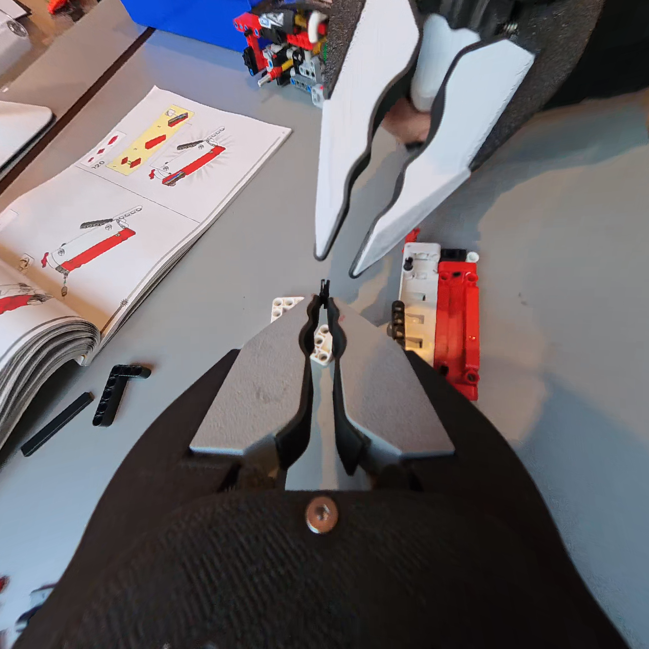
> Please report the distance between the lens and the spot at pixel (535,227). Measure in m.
0.19m or so.
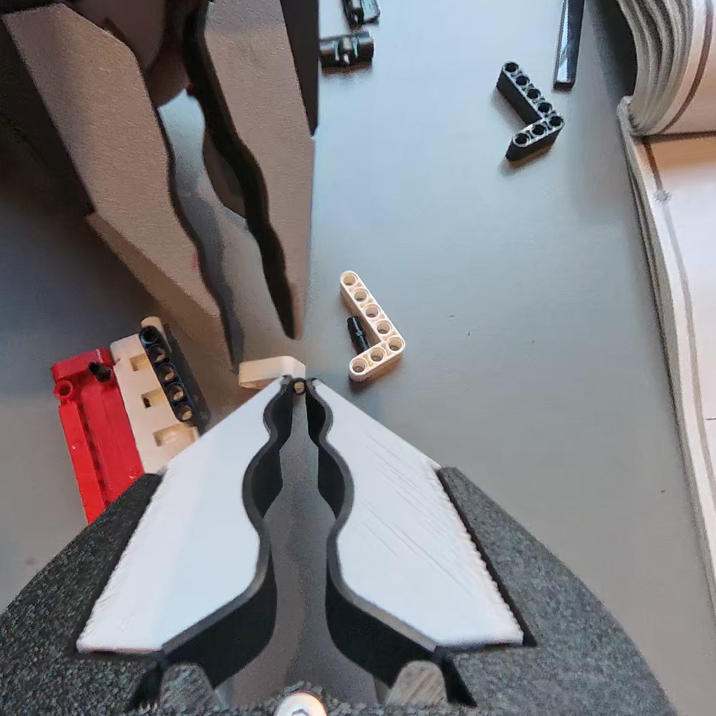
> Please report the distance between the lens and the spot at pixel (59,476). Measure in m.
0.16m or so.
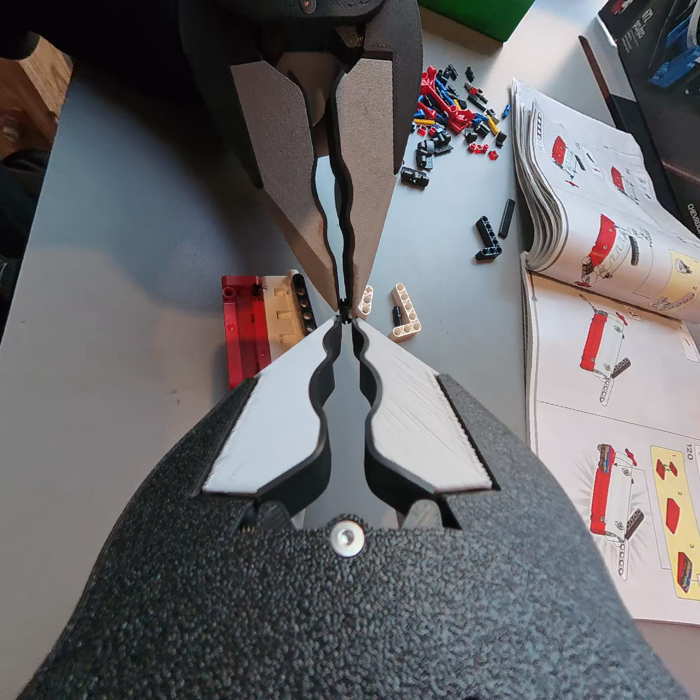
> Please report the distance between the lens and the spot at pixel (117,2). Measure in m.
0.17m or so.
